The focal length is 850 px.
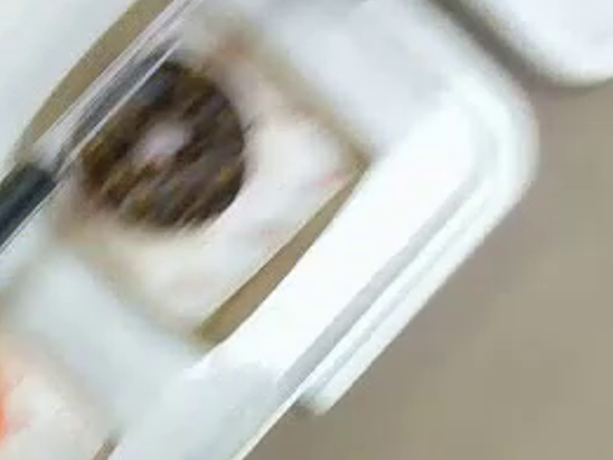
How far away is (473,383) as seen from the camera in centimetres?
41.3

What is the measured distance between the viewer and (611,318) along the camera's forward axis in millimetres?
426

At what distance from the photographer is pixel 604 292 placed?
0.426 meters

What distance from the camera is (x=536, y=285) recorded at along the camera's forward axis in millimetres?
420

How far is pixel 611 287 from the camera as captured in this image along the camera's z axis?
42.6cm

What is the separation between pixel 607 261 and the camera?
426 millimetres
